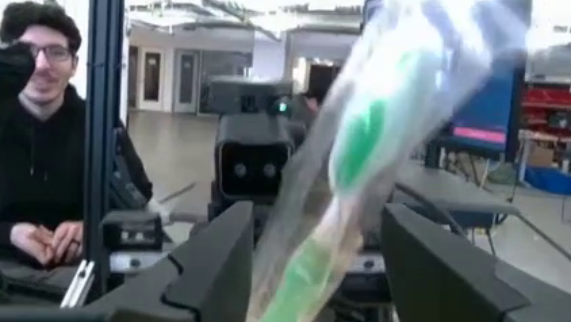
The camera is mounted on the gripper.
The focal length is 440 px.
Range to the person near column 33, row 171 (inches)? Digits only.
40.9
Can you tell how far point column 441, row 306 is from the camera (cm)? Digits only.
7.6
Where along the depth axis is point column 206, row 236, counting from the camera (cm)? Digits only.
8.3
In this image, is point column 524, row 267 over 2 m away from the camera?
Yes.
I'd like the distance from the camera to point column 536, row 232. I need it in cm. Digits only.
414.5
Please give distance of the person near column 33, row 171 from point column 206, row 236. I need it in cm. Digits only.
112.4
